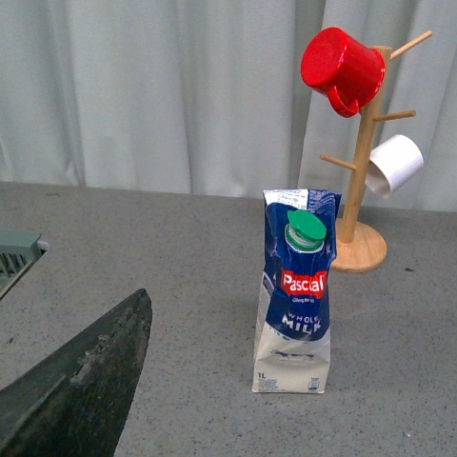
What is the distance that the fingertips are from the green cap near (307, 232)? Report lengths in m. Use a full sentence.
The gap from the gripper tips to the green cap near (307, 232) is around 0.187 m.
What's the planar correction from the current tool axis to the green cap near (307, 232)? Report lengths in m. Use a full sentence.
Aligning the claw with the green cap near (307, 232) in the gripper frame takes 0.016 m to the right and 0.076 m down.
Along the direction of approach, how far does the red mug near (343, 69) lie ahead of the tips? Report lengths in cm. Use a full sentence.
In the pointing direction, the distance still to close between the jaws and the red mug near (343, 69) is 34.4 cm.
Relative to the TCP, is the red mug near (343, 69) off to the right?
Yes.
